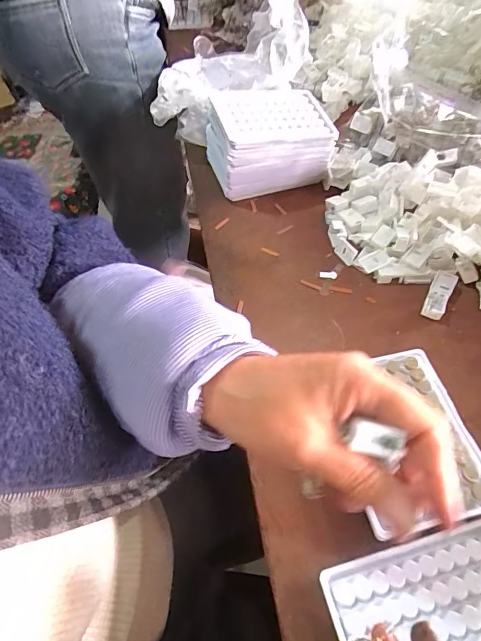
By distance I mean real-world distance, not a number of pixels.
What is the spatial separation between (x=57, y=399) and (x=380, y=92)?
465 millimetres

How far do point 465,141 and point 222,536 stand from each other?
0.549 metres

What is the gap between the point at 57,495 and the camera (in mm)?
246

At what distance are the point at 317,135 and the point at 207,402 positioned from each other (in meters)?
0.369

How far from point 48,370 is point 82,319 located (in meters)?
0.061

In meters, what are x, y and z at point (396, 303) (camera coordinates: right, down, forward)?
(0.154, -0.017, 0.411)

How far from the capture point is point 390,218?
1.505 feet

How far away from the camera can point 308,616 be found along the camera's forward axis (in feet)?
0.860

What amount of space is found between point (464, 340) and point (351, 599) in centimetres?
24.5

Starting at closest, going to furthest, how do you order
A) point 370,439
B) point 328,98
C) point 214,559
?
point 370,439, point 214,559, point 328,98

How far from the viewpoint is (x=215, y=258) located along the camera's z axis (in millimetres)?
448

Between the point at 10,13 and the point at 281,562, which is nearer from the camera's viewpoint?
the point at 281,562

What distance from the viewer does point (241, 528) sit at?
0.528 m

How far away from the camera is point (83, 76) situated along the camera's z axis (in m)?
0.686

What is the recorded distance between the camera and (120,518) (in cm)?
34.8

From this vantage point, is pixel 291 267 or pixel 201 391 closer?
pixel 201 391

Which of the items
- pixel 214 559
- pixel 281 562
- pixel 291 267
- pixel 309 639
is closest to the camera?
pixel 309 639

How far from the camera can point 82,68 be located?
66.9 cm

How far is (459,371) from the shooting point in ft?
1.213

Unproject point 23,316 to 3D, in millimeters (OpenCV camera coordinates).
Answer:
(-116, -2, 221)

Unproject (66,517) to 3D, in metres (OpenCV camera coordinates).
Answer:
(-0.102, 0.116, 0.244)

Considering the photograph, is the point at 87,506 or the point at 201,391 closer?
the point at 201,391

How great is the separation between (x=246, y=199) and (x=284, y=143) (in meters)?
0.078
